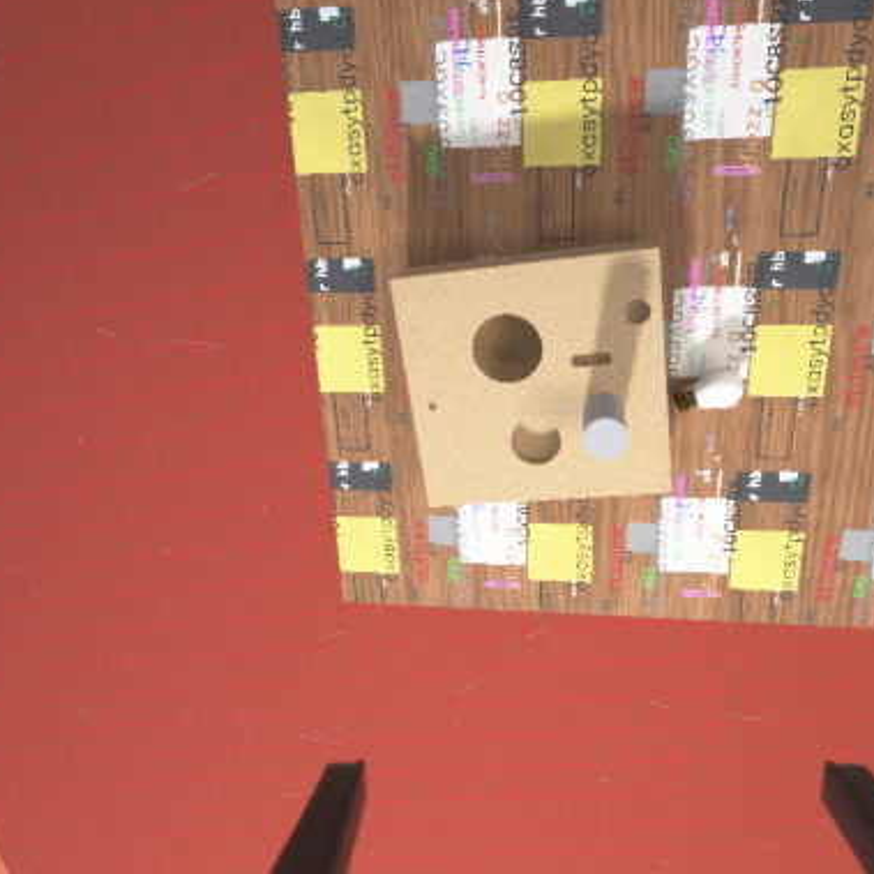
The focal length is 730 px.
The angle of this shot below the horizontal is 66 degrees.
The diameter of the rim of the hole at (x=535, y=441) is 3.5 centimetres.
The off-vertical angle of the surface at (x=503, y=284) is 90 degrees.
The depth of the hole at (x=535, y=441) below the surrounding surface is 1.2 centimetres.
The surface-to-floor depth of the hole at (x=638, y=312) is 1.1 centimetres.
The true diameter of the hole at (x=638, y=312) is 1.6 centimetres.
